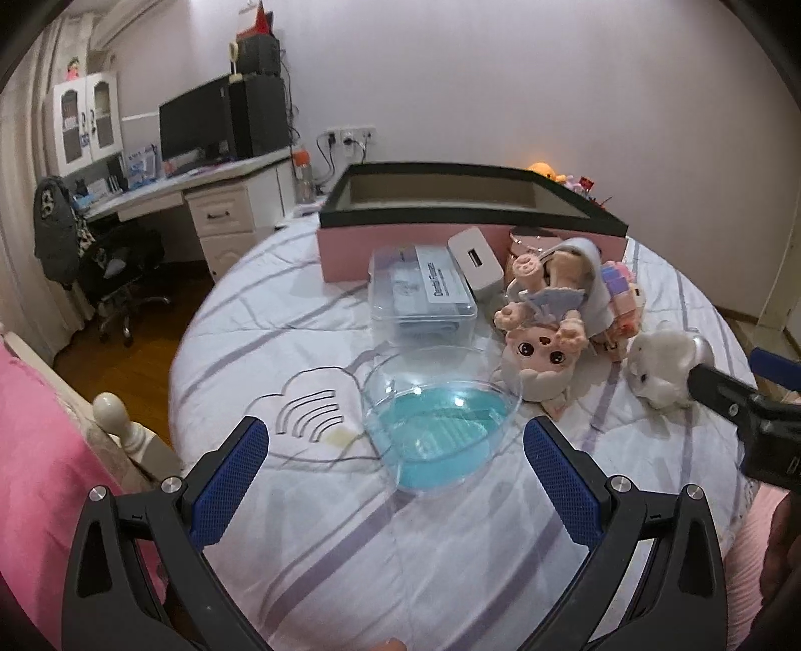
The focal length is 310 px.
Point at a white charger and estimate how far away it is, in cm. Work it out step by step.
Location: (468, 247)
Edge pixels: (460, 232), (494, 294)
Span in pixels = sqrt((494 - 460)**2 + (294 - 232)**2) = 71 px
Actual span ~ 4.6 cm
Depth = focal length * actual span / span in pixels = 310 * 4.6 / 71 = 20.1 cm
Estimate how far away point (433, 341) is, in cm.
17.7
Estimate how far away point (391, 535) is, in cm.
9.8
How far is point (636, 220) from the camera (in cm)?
121.2
